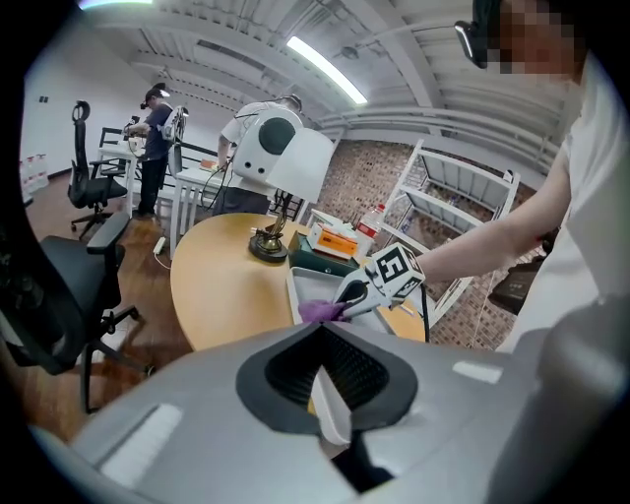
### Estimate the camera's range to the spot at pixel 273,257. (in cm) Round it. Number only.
42

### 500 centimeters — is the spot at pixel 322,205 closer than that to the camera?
yes

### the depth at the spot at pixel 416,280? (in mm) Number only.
206

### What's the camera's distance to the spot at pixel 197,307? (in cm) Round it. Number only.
20

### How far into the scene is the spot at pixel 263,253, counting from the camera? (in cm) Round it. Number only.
41

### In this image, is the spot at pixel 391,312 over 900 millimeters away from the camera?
no

